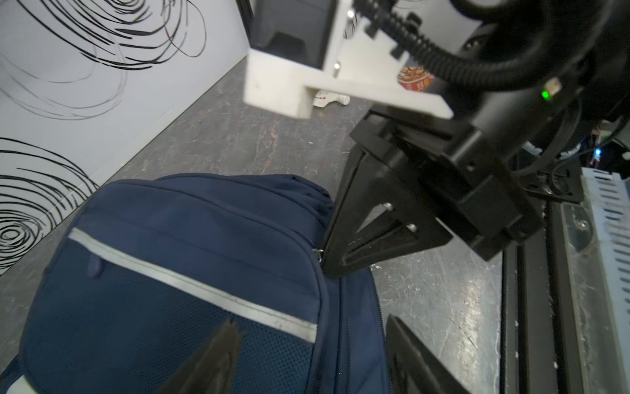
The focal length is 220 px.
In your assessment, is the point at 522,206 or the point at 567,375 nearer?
the point at 522,206

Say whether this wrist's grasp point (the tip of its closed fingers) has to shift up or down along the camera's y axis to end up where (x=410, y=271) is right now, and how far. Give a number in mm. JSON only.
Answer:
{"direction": "down", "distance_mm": 33}

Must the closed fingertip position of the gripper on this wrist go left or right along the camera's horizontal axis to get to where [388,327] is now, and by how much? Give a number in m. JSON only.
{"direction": "right", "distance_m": 0.032}

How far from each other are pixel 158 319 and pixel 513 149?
241 millimetres

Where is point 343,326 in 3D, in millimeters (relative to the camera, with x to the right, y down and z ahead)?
(22, 85, 159)

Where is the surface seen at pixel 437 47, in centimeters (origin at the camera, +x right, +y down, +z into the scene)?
(5.7, -6.5, 10.0)

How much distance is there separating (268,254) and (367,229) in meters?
0.075

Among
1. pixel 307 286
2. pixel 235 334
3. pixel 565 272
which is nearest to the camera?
pixel 235 334

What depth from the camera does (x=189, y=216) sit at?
7.28 inches

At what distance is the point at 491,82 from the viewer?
0.093 m

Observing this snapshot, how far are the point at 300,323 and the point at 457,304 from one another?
0.210 m

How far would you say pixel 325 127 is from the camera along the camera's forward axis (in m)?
0.458

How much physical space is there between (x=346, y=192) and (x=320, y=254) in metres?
0.047

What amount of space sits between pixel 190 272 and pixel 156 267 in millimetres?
31

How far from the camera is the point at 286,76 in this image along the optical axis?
3.61 inches

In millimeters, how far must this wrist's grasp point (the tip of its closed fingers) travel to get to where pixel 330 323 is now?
66

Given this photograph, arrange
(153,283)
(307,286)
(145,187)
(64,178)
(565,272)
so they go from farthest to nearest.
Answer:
1. (64,178)
2. (565,272)
3. (145,187)
4. (153,283)
5. (307,286)

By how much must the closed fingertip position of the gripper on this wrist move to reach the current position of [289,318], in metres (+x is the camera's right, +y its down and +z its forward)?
(-0.014, 0.020, 0.047)

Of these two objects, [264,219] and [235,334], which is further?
[264,219]

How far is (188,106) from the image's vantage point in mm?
632

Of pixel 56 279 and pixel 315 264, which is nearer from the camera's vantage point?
pixel 315 264

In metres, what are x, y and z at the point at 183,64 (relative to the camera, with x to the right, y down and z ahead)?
(-0.350, -0.344, 0.596)

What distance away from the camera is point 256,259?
0.530ft

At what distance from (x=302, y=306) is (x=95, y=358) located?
159 mm

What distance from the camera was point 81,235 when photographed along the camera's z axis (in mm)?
189

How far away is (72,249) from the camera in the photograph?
19.2 cm

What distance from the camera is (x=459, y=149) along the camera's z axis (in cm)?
7.9
